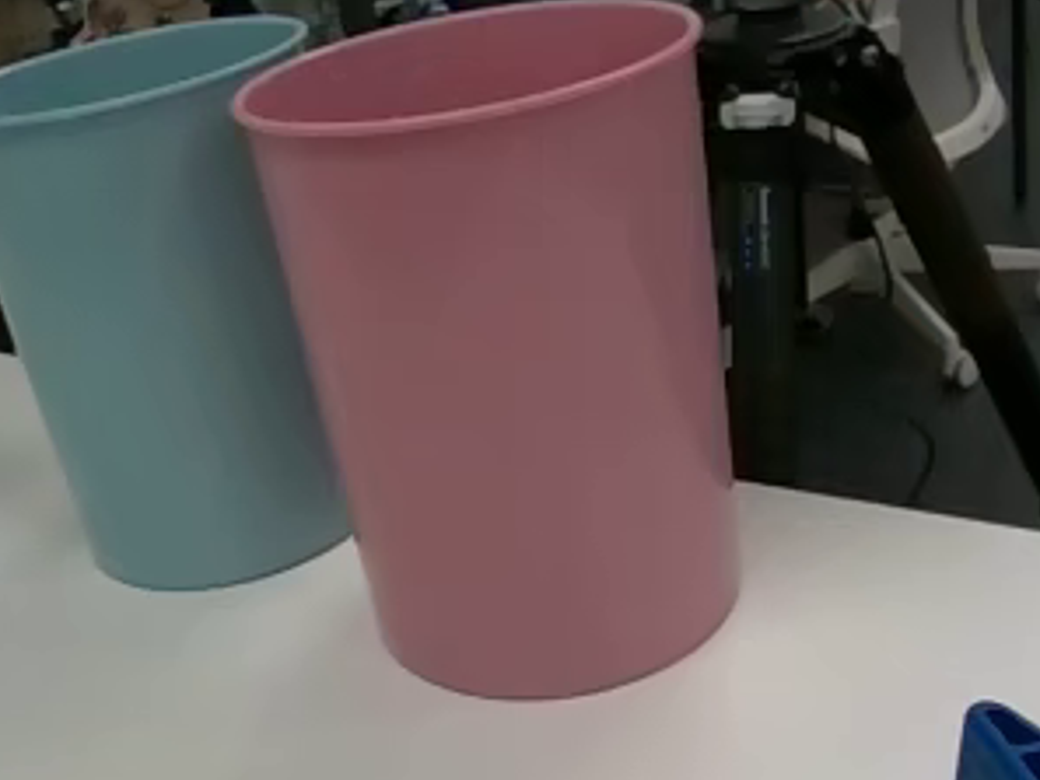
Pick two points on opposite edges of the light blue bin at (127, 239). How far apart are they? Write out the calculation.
Real size ≈ 25.6 cm
Edges: (109, 43), (218, 585)
Size in pixels = √((218 - 109)² + (585 - 43)²) = 553 px
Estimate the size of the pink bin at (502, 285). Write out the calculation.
Real size ≈ 26.5 cm
Edges: (462, 19), (537, 697)
Size in pixels = √((537 - 462)² + (697 - 19)²) = 682 px
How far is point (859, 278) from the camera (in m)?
2.487
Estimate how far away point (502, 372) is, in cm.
44.2
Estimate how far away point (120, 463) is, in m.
0.586
